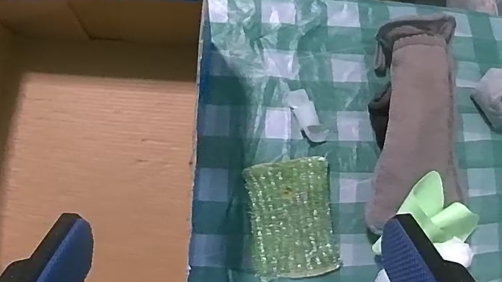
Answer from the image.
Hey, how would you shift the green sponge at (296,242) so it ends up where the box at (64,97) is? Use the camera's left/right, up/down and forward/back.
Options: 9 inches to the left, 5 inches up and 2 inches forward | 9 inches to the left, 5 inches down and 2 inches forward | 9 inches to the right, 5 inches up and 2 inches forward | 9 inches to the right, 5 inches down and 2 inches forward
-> 9 inches to the left, 5 inches up and 2 inches forward
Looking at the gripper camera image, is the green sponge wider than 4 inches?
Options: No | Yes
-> No
